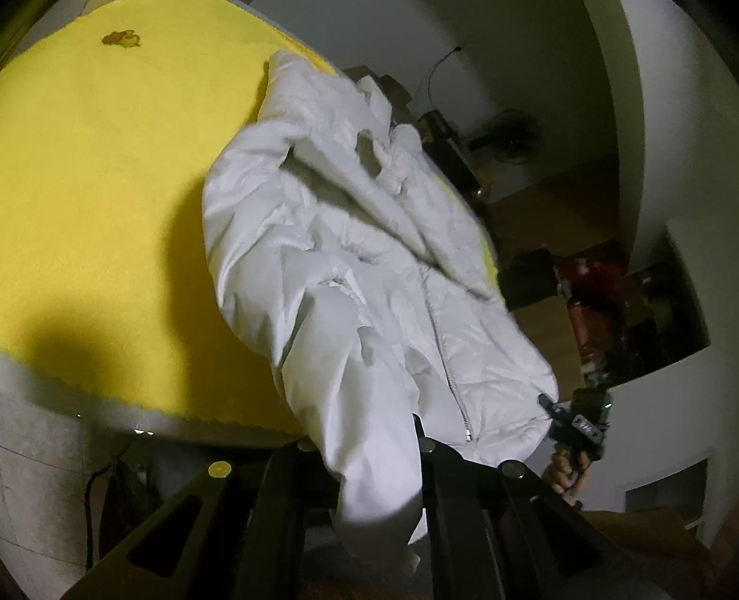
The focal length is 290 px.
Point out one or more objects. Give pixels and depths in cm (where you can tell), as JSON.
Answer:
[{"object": "puffy white zip-up jacket", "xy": [372, 259], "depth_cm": 29.0}, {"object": "yellow-covered round desk", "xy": [97, 192]}]

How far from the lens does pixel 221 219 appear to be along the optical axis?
13.8 cm

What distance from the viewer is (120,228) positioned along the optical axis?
0.415 ft

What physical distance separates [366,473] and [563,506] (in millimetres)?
55

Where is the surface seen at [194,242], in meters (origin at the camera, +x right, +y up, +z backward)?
(-0.118, 0.040, -0.170)

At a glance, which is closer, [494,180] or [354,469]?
[354,469]

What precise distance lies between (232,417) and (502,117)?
2180mm

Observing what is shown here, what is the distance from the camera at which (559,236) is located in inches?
81.18

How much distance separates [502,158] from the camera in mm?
1811

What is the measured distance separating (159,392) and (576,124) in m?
2.864

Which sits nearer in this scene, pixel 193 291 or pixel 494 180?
pixel 193 291

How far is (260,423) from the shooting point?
0.544 ft

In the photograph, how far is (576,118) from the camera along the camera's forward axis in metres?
1.598

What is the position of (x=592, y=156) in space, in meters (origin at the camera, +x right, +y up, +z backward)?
(2.115, 1.397, -1.926)

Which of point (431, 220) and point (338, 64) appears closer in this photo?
point (431, 220)

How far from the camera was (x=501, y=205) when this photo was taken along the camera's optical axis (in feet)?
8.387

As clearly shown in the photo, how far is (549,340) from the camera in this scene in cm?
174.9

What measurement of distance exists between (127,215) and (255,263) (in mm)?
110
